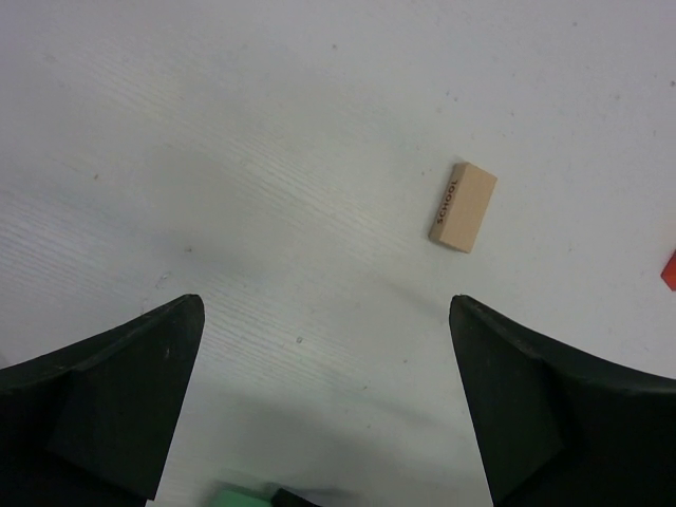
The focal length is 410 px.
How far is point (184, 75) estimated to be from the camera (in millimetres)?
227

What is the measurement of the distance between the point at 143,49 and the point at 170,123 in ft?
0.130

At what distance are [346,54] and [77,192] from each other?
6.93 inches

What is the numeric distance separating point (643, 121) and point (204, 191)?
379mm

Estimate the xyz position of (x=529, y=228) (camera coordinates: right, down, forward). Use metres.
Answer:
(0.150, -0.023, 0.333)

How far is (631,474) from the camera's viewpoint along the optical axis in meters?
0.061

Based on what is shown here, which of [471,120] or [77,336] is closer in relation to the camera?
[77,336]

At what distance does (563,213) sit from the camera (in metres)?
0.344

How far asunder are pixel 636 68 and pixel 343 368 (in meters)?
0.353

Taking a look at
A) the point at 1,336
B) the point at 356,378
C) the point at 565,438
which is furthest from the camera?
the point at 356,378

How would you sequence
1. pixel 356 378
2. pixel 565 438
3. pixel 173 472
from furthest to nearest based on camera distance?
pixel 356 378 → pixel 173 472 → pixel 565 438

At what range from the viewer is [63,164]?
21.2 cm

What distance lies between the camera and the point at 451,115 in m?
0.292

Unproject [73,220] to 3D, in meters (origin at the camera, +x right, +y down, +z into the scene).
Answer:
(-0.144, -0.019, 0.217)

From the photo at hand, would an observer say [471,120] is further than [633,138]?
No

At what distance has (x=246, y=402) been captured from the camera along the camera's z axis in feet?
0.870

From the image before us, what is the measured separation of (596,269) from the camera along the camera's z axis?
36.8 centimetres

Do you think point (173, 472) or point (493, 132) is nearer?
point (173, 472)

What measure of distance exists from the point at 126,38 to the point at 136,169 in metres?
0.068

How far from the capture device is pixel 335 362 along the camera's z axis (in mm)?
286

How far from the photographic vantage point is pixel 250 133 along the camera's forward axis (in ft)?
0.801

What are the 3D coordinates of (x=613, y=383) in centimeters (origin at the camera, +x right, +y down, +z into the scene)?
(4.4, 2.1, 6.6)

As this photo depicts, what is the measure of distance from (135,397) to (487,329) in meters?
0.094
